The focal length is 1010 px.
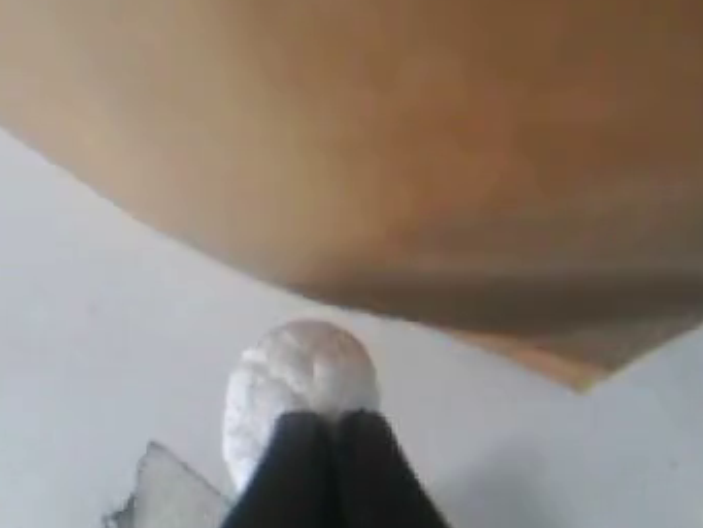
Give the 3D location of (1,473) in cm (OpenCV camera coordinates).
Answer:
(-5.9, 3.5, 17.1)

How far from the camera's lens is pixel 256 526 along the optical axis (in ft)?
0.296

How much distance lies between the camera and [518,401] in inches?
6.93

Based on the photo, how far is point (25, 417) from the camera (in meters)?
0.173

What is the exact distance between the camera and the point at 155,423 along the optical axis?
0.173m

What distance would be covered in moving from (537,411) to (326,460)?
80 mm

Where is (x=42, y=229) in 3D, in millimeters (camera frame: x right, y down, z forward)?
(-55, -6, 178)

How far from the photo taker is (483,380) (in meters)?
0.176

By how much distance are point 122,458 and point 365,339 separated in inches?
1.81

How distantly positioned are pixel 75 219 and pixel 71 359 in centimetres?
2.5

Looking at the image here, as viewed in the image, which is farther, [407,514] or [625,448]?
[625,448]

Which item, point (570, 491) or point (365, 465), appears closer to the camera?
point (365, 465)

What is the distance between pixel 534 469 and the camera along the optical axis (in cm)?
17.4

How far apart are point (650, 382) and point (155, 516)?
0.087 metres

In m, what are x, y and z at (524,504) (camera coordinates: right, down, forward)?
(0.029, 0.040, 0.173)

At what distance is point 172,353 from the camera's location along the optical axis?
17.5 centimetres

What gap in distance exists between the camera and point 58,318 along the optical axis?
17.6 cm

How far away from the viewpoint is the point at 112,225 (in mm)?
179

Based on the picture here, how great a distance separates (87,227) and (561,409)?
88 mm
